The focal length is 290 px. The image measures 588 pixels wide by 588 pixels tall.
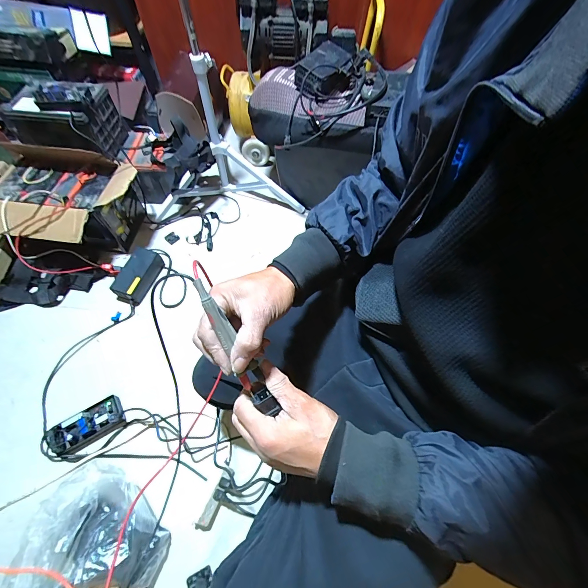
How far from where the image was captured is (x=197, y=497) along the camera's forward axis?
26.65 inches

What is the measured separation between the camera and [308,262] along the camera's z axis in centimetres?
34.1

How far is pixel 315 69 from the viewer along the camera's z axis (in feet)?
2.406

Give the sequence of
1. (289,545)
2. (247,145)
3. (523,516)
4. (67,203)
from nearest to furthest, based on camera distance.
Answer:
(523,516) → (289,545) → (67,203) → (247,145)

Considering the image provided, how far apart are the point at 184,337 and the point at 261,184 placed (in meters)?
0.595

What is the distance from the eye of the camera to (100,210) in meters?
0.841

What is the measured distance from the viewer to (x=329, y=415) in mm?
299

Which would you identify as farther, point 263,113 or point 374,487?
point 263,113

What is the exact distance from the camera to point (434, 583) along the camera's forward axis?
0.314m

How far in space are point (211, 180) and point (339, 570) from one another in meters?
1.234

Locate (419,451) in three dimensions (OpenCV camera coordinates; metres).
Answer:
(0.120, 0.151, 0.280)

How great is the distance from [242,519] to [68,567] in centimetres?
33.0

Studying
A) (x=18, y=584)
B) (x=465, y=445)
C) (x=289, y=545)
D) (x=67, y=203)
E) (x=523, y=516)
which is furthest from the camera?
(x=67, y=203)

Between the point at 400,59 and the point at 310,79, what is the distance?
0.515 meters

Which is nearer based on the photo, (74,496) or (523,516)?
(523,516)

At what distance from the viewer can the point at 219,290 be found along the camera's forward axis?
1.006ft

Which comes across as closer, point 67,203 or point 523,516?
point 523,516

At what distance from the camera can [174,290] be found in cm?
92.9

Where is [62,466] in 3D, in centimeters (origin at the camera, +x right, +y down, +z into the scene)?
(-55.2, 41.1, 69.7)

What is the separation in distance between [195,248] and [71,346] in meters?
0.463

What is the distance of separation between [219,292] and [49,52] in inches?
42.27

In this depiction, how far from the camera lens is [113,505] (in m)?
0.614

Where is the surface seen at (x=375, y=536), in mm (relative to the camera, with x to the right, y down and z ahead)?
(87, 260, 314)
